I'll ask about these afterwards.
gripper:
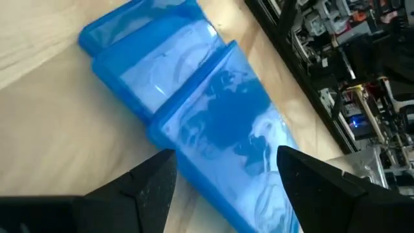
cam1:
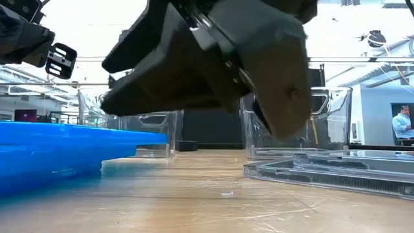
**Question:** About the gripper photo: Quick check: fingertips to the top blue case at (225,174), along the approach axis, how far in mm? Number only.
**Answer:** 32

